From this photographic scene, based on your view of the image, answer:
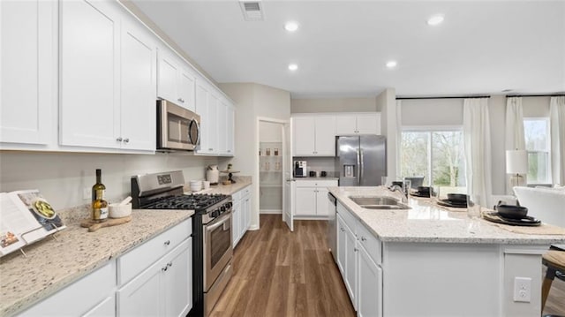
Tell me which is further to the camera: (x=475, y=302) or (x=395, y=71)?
(x=395, y=71)

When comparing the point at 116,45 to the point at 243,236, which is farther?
the point at 243,236

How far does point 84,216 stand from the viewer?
1668 millimetres

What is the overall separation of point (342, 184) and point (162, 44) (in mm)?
4081

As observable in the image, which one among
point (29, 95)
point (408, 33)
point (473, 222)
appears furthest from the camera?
point (408, 33)

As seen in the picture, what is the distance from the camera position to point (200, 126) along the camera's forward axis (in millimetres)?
2984

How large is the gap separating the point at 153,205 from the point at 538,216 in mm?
4690

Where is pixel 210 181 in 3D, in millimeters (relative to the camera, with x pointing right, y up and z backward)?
(-1156, -369, -3828)

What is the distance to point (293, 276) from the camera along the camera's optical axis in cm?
271

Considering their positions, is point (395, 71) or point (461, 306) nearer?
point (461, 306)

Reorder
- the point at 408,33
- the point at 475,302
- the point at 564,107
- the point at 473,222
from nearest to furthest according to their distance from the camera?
1. the point at 475,302
2. the point at 473,222
3. the point at 408,33
4. the point at 564,107

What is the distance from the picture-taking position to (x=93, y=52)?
139 centimetres

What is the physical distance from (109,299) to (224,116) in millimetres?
3082

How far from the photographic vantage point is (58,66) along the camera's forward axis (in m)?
1.18

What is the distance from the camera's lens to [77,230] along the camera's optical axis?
1.42 meters

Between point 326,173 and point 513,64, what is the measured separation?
373cm

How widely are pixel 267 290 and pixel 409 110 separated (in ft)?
17.2

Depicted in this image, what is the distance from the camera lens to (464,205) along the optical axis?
1.98 meters

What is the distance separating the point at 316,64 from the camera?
372 centimetres

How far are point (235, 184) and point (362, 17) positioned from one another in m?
2.92

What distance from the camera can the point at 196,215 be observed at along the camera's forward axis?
2.00 meters

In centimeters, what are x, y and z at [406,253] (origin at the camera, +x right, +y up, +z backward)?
(70, -54, -135)

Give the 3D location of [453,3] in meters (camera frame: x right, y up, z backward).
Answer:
(1.62, 1.47, -2.26)
